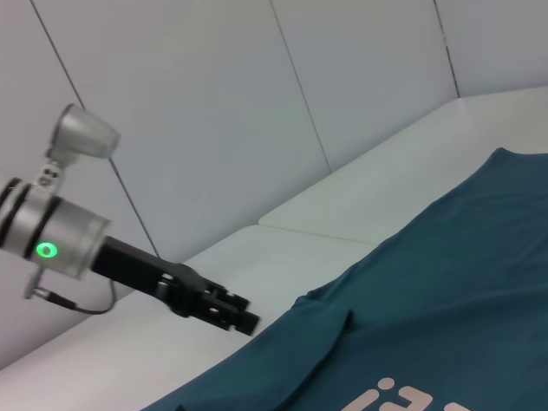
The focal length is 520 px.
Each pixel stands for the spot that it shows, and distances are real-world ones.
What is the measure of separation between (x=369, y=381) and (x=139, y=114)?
616 millimetres

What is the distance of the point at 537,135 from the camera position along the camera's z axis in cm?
82.1

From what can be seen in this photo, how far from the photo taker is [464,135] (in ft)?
3.142

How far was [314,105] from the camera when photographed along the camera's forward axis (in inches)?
41.27

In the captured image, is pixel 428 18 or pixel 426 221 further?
pixel 428 18

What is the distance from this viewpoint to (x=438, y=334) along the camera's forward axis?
46.4cm

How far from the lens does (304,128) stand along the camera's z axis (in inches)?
41.01

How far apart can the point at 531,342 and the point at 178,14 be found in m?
0.747

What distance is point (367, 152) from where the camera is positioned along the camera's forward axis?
1.102m

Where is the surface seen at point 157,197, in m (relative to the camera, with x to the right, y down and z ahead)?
(-0.201, -0.014, 0.910)

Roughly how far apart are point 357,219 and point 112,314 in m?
0.399

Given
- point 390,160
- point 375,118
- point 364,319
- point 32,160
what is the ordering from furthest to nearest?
point 375,118
point 390,160
point 32,160
point 364,319

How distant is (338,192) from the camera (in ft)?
3.073

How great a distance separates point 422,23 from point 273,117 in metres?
0.422

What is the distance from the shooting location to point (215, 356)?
0.580 meters

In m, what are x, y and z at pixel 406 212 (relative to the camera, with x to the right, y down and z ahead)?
(0.186, 0.010, 0.740)

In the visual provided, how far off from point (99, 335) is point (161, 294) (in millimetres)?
325

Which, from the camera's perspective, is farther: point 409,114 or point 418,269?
point 409,114

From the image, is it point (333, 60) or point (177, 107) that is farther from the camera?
point (333, 60)

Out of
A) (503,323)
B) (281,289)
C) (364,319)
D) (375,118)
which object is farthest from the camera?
(375,118)

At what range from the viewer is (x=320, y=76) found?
3.441ft

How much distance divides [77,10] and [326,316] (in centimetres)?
62.1

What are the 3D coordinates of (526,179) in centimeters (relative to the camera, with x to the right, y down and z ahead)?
(32.5, -3.3, 67.9)
